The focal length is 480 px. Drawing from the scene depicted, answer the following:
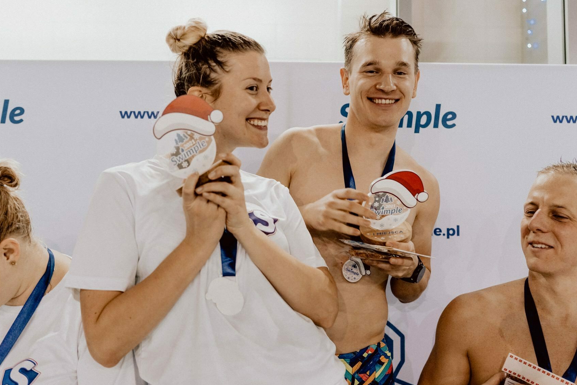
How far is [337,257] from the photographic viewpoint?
2.13 metres

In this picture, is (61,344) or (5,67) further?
(5,67)

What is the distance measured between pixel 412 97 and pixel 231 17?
258 cm

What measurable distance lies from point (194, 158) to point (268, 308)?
1.61 ft

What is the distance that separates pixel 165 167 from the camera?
1.38 meters

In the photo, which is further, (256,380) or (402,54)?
(402,54)

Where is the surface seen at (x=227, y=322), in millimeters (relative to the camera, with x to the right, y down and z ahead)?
(-173, 366, 1377)

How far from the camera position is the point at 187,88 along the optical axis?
161cm

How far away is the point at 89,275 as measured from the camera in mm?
1314

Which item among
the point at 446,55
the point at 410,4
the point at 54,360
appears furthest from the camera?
the point at 446,55

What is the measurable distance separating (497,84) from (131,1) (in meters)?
3.26

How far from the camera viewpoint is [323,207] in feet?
6.22

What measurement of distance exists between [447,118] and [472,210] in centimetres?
50

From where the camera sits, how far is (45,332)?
1.69 meters

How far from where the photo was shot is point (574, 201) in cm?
212

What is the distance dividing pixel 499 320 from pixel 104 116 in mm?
2136

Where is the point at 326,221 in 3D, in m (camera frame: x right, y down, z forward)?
(0.15, 0.11, 1.88)

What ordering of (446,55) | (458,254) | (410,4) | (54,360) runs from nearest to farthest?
(54,360) < (458,254) < (410,4) < (446,55)

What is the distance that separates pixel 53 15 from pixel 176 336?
12.9 feet

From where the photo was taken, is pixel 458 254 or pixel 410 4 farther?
pixel 410 4

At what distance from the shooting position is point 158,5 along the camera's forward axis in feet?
14.2

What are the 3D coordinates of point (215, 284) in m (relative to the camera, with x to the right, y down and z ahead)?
(-0.21, 0.26, 1.37)

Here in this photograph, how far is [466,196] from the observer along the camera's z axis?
258cm
